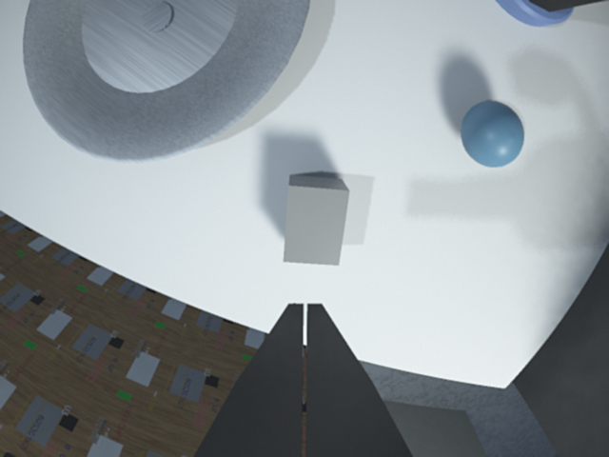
Question: Lateral offset, tool tip to the plate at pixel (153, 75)?
A: left 96mm
B: right 96mm
Answer: A

Question: I'm trying to aim at the block — tell me the sideways and up/down shift.
Answer: Right 5mm; up 10mm.

Question: How much reach is still needed along the approach axis to get level with the ball?
A: 66mm
B: 31mm
C: 45mm
D: 95mm
Answer: A

